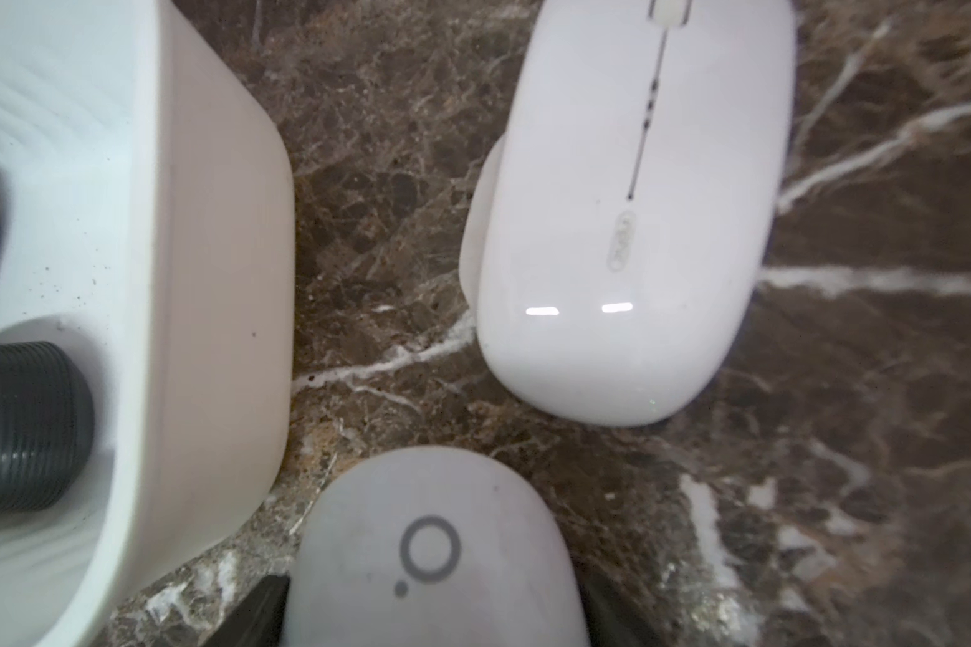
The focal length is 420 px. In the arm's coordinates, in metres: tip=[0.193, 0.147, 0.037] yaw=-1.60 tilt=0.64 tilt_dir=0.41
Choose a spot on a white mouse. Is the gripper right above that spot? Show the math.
White mouse: at (470, 563)
Going straight down, the gripper lands at: (428, 599)
Gap right in the image ≈ 0.015 m
Gap up in the image ≈ 0.015 m
Image right, in the arm's axes = (cos(yaw), sin(yaw)) = (cos(-1.60), sin(-1.60)) = (-0.029, -1.000)
Image up, in the arm's axes = (-sin(yaw), cos(yaw)) = (1.000, -0.029)
Move = gap right * image right + gap up * image up = 0.015 * (-0.029, -1.000) + 0.015 * (1.000, -0.029) = (0.015, -0.015) m
Target = tip + move = (0.193, 0.147) + (0.015, -0.015) = (0.208, 0.132) m
Length of the move = sqrt(0.015^2 + (-0.015)^2) = 0.021 m
Lined up (within 0.02 m)? 0.021 >= 0.02, so no
